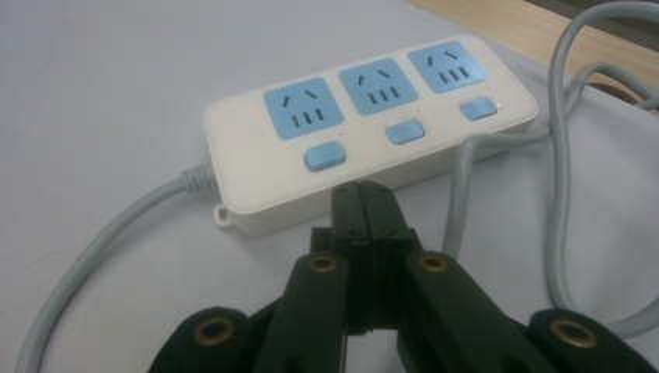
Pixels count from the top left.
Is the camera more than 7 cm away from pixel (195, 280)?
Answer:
yep
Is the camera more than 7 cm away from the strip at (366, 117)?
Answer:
yep
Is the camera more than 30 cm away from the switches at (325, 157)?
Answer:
nope
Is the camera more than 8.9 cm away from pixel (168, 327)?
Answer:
yep
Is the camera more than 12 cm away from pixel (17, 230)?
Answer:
yep
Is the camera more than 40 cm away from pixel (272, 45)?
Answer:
nope
